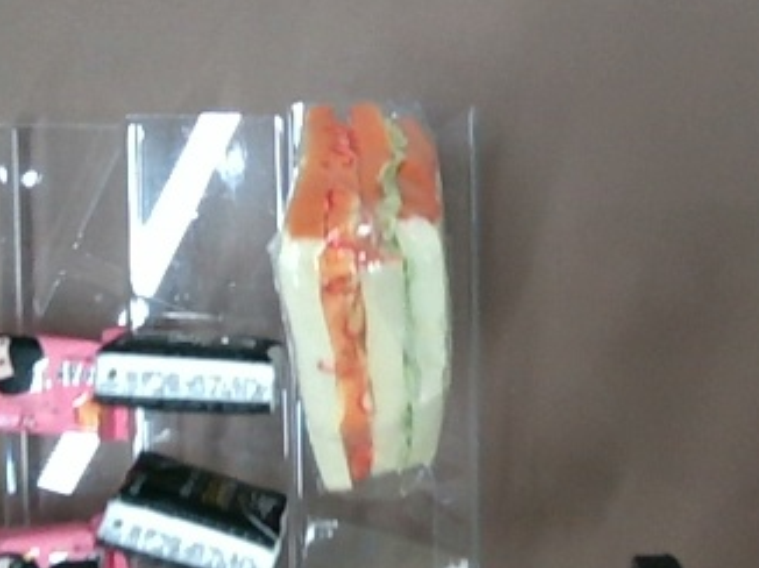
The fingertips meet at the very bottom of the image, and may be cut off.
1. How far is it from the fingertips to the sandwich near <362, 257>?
Roughly 12.2 centimetres.
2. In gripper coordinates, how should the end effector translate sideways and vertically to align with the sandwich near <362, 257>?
1.1 centimetres left and 3.9 centimetres up.
